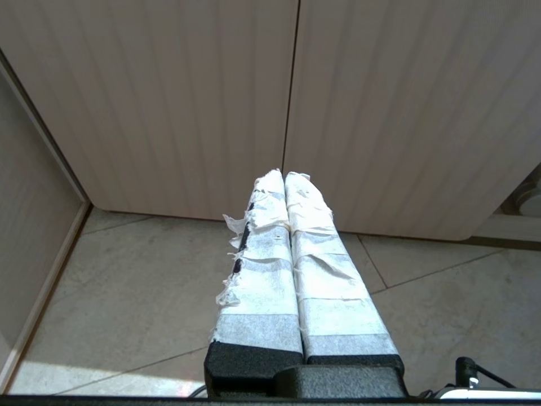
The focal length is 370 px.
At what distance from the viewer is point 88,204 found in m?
0.87

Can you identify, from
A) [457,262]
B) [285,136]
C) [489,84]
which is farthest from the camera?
[457,262]

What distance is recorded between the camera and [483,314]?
0.77 metres

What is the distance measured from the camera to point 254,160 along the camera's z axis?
2.162ft

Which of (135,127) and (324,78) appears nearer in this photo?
(324,78)

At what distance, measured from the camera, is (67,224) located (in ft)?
2.61

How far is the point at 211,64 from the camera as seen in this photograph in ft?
1.65

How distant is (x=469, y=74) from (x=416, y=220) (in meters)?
0.34

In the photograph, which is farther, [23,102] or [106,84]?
[23,102]

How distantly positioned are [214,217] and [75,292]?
332mm

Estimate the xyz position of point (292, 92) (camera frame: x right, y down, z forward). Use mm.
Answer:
(30, -158, 533)

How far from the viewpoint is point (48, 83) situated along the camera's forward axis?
1.786 feet

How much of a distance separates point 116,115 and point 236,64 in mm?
228

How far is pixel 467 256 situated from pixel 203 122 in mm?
665

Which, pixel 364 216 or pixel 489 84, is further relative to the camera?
pixel 364 216

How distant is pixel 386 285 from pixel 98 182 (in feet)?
2.11

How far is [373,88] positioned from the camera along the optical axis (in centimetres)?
51.9

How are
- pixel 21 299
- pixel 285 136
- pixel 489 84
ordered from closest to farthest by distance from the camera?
pixel 489 84 → pixel 285 136 → pixel 21 299

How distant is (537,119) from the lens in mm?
543

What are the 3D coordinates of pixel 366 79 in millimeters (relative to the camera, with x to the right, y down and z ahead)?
(129, -167, 508)

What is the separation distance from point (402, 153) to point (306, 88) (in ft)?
0.67

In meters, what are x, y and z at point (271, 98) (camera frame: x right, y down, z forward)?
(0.001, -0.153, 0.545)

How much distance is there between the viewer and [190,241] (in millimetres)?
846
